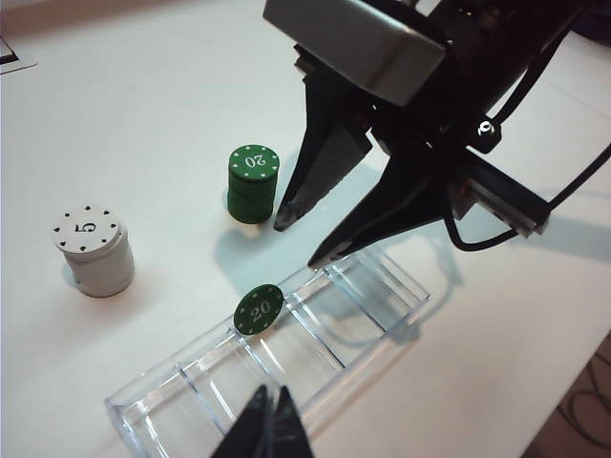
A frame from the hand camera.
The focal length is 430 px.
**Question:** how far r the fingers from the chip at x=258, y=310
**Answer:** 7.5 in

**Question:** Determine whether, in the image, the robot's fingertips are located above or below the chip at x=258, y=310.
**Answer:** below

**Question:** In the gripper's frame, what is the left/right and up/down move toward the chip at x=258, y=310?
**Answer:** 1.1 in left; 4.1 in down

